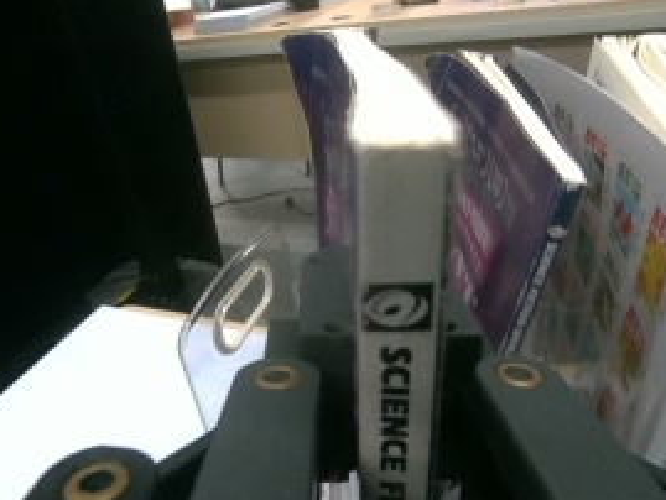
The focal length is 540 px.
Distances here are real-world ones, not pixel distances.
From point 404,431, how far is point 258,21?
1826mm

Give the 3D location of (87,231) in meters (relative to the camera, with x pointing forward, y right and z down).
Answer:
(1.611, -0.744, -0.056)

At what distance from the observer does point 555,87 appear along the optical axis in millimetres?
231

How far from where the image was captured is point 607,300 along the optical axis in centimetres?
20.6

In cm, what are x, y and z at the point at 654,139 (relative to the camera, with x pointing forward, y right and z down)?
(16.0, 9.5, -3.2)

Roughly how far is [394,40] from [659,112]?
1.368m

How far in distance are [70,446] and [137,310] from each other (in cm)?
18.8

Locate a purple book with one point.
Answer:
(506,191)

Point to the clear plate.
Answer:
(229, 315)

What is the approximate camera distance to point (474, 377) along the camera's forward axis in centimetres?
7.2

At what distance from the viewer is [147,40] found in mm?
1306

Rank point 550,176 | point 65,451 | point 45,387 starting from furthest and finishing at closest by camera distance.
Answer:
1. point 45,387
2. point 65,451
3. point 550,176

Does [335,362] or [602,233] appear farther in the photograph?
[602,233]

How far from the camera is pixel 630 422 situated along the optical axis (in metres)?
0.170

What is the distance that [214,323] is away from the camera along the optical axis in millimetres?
346

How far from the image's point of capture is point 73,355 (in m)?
0.540

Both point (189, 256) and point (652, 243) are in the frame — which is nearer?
point (652, 243)

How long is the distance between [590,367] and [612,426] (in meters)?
0.035

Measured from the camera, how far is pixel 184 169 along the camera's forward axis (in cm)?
150.3
